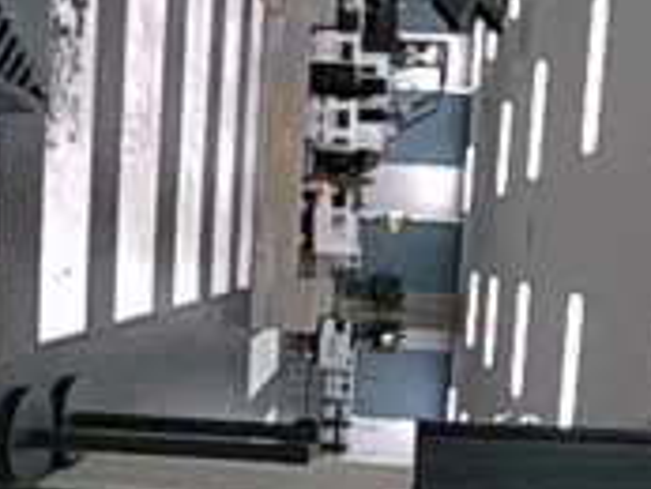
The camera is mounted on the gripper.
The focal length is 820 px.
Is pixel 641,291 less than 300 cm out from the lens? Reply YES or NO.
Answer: NO
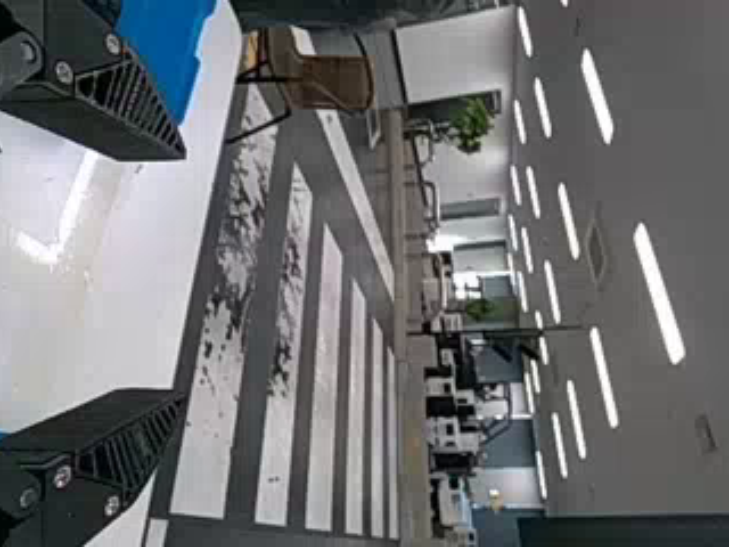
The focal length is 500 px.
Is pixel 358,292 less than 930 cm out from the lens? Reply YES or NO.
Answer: YES
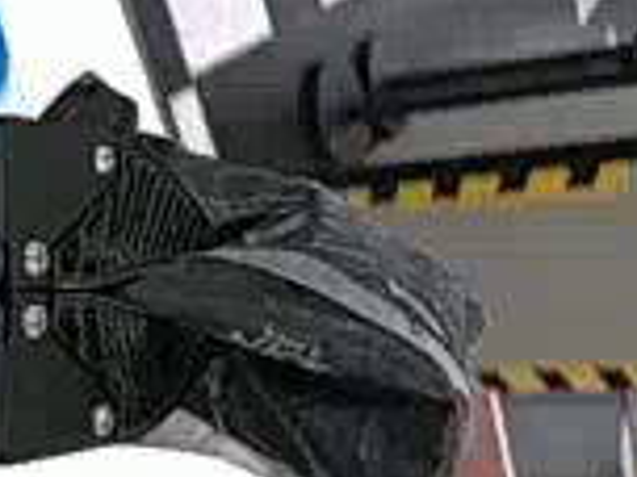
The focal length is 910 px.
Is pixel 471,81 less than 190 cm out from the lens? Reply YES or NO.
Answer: NO
